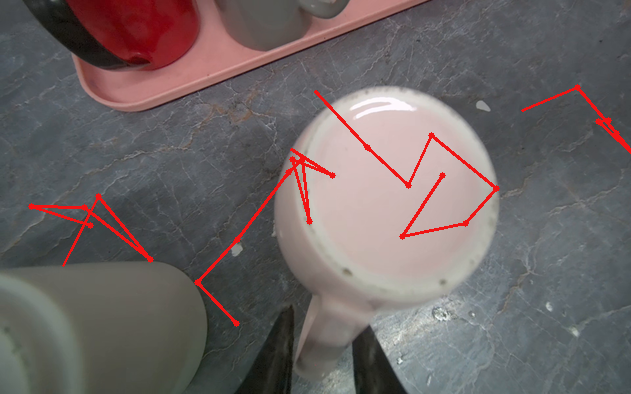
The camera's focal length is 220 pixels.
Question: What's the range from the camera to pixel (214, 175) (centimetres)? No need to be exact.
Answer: 16cm.

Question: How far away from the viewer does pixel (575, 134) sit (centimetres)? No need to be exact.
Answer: 18cm.

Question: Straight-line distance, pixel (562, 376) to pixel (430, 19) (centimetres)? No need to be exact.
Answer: 27cm.

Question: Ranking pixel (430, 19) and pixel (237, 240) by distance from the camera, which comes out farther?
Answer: Pixel (430, 19).

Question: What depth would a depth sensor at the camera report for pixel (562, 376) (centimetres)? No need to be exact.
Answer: 14cm.

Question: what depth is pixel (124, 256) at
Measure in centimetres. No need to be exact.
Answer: 14cm.

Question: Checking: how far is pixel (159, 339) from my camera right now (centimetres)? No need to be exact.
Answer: 10cm.

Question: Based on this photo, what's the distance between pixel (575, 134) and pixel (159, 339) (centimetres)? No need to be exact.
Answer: 31cm.

